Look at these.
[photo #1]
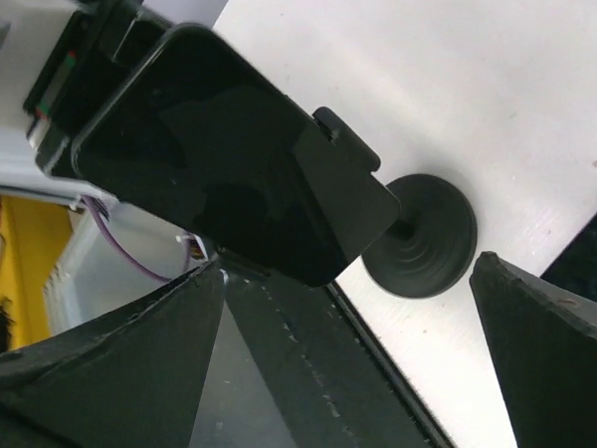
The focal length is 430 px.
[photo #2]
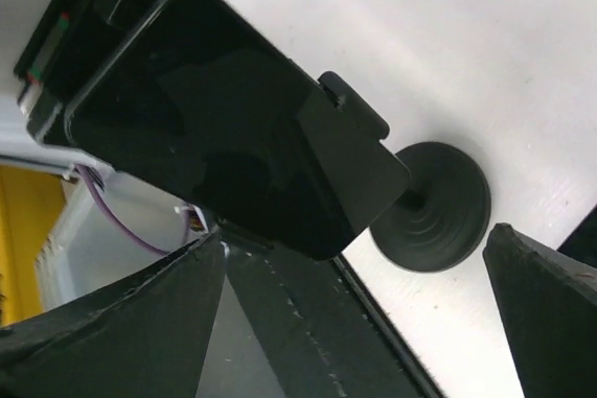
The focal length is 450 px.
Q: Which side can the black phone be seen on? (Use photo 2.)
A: Left
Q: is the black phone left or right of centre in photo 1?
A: Left
